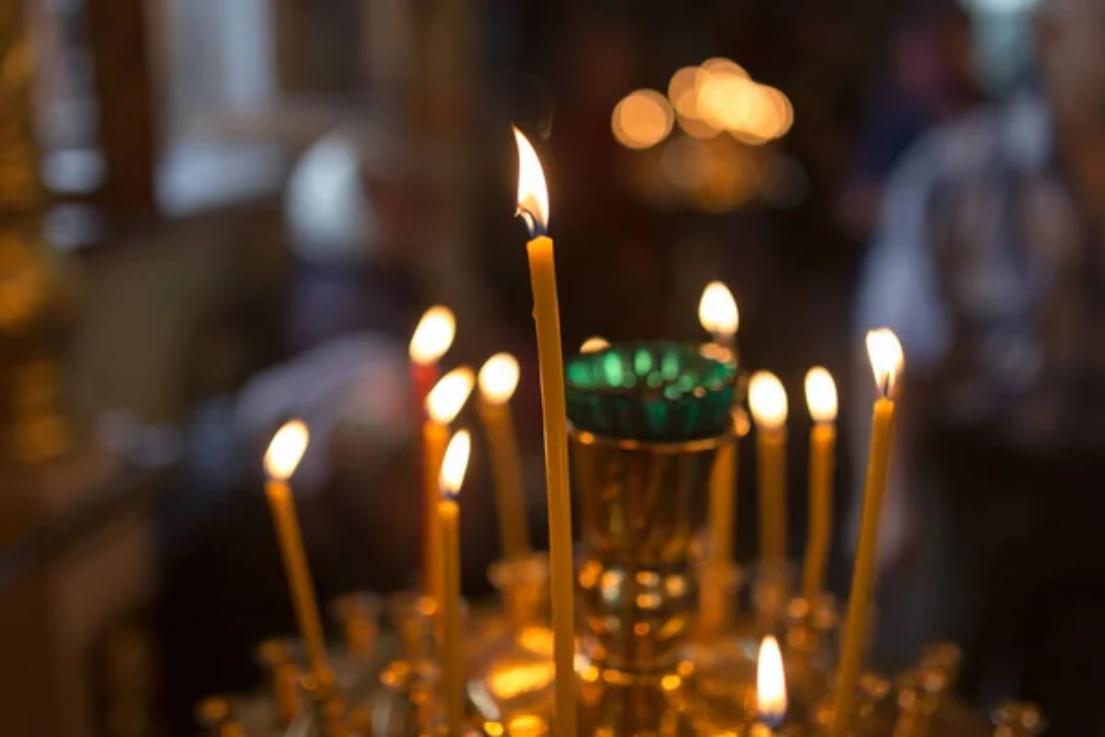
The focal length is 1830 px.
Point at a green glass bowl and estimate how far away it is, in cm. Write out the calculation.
Position in the image: (652, 391)
Edge pixels: (566, 393), (735, 389)
Apparent size = sqrt((735 - 566)^2 + (393 - 389)^2) = 169 px
True size ≈ 6.2 cm
Distance from the camera = focal length * true size / apparent size = 1830 * 6.2 / 169 = 67.1 cm
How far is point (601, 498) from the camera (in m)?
0.687
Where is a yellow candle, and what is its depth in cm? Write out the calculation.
Position in the image: (724, 463)
Edge pixels: (721, 282), (721, 566)
Apparent size = 566 - 282 = 284 px
True size ≈ 12.7 cm
Distance from the camera = focal length * true size / apparent size = 1830 * 12.7 / 284 = 81.8 cm
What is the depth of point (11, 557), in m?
1.101
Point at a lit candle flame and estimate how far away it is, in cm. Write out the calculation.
Position in the image: (531, 187)
Edge pixels: (518, 129), (538, 234)
Apparent size = sqrt((538 - 518)^2 + (234 - 129)^2) = 107 px
True size ≈ 3.5 cm
Distance from the camera = focal length * true size / apparent size = 1830 * 3.5 / 107 = 59.9 cm
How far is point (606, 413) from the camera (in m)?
0.666
